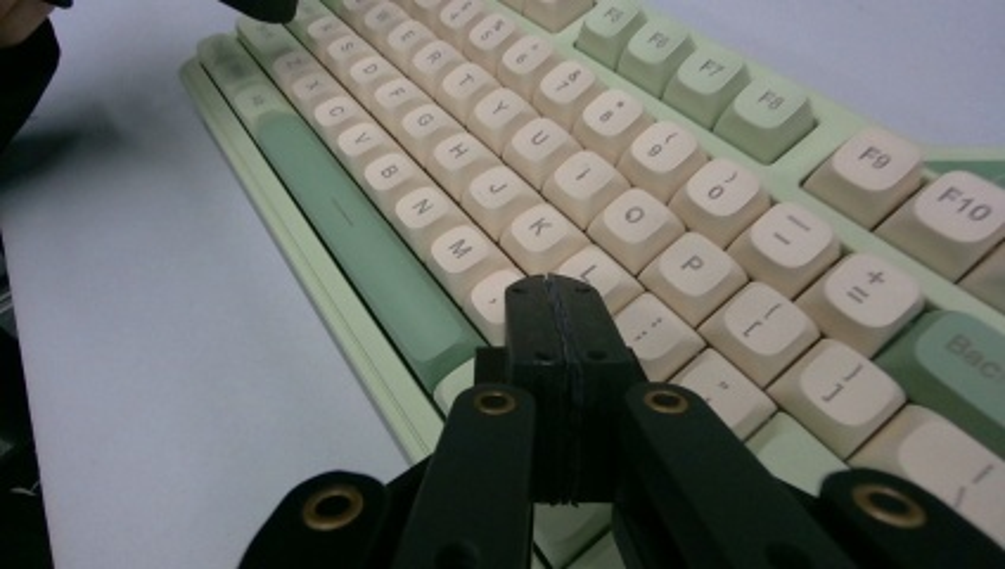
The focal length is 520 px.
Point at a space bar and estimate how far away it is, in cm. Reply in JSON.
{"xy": [430, 333], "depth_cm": 12.4}
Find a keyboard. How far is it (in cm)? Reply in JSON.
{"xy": [475, 143], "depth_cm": 15.2}
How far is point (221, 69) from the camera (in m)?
0.201
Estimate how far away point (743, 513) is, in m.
0.046
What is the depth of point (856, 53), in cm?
18.5
